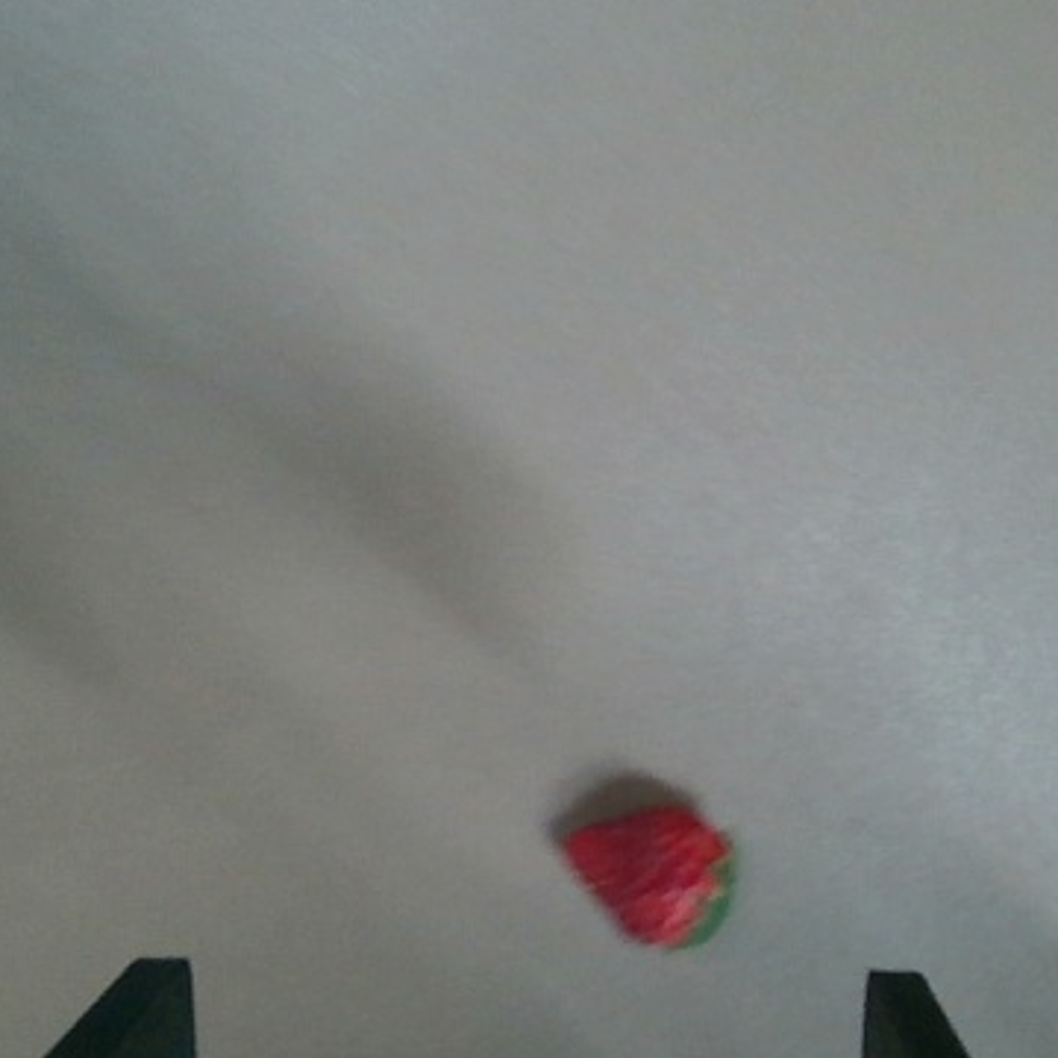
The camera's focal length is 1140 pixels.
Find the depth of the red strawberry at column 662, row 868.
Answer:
~26 centimetres
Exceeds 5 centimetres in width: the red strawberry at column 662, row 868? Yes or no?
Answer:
No
